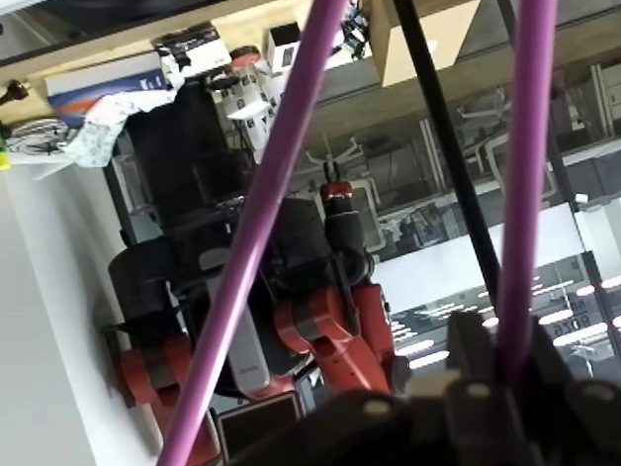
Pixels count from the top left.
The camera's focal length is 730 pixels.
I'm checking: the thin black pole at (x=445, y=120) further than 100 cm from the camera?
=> No
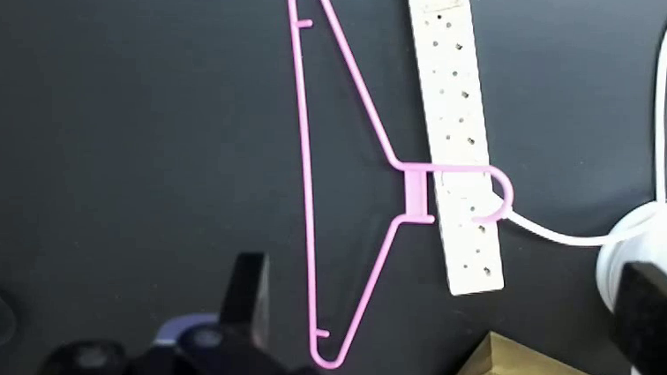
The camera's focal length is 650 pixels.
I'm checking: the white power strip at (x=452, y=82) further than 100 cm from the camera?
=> No
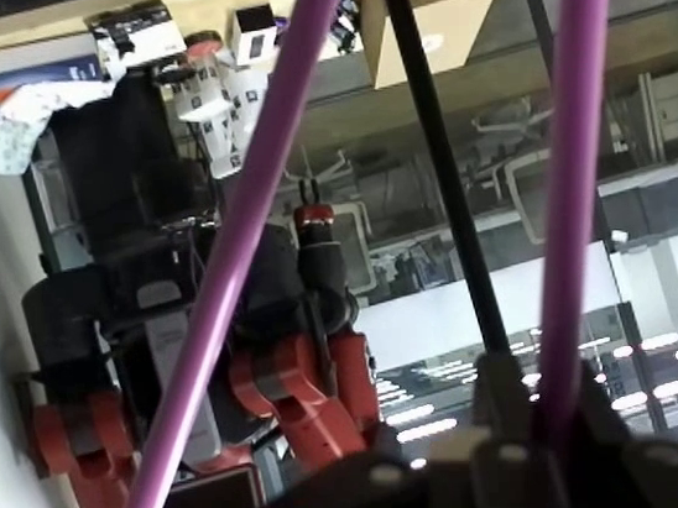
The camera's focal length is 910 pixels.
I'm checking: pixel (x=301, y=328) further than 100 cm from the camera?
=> Yes
